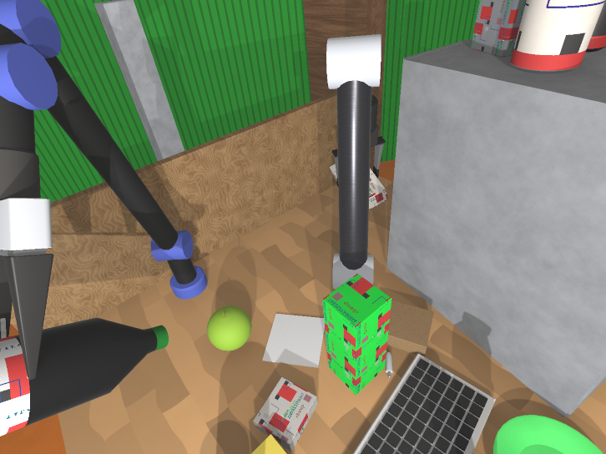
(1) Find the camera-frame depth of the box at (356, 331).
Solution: The camera sees the box at (356, 331) at a depth of 46.3 centimeters.
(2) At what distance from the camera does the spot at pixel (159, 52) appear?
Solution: The spot at pixel (159, 52) lies at roughly 208.2 centimeters from the camera.
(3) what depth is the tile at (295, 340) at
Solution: Along the camera's viewing axis, the tile at (295, 340) is 66.4 centimeters out.
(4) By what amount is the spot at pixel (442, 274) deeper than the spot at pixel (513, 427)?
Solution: Measured from the camera, the spot at pixel (442, 274) sits behind the spot at pixel (513, 427) by 12.9 centimeters.
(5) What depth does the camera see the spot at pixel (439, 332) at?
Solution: From the viewpoint of this photo, the spot at pixel (439, 332) is 65.1 centimeters away.
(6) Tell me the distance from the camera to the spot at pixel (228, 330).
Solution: In this image, the depth of the spot at pixel (228, 330) is roughly 61.8 centimeters.
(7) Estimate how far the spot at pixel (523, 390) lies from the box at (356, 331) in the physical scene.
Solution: The distance of the box at (356, 331) from the spot at pixel (523, 390) is about 32.3 centimeters.
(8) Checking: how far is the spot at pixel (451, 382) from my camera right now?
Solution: The z-distance from the camera to the spot at pixel (451, 382) is 56.0 centimeters.
